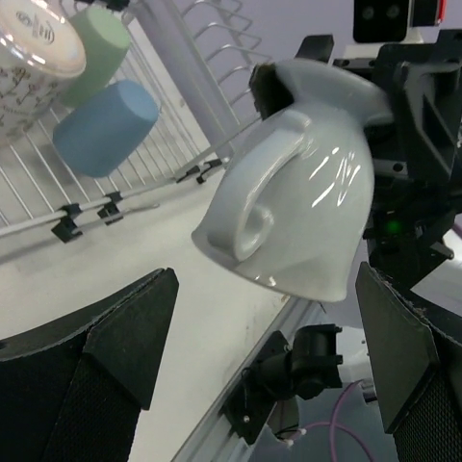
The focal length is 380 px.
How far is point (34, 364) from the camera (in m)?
0.070
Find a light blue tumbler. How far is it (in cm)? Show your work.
Position in the image: (105, 129)
Opposite edges: (67, 163), (148, 94)
Size in pixels = √((148 − 67)² + (163 − 94)²) = 106 px
Actual size ≈ 12.2 cm
Distance = focal length × actual size / size in pixels = 380 × 12.2 / 106 = 43.7 cm
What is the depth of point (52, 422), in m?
0.077
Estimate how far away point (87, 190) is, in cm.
48.1
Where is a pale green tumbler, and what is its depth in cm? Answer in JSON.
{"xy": [105, 38], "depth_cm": 40.6}
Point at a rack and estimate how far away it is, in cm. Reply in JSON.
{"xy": [194, 53], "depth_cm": 45.9}
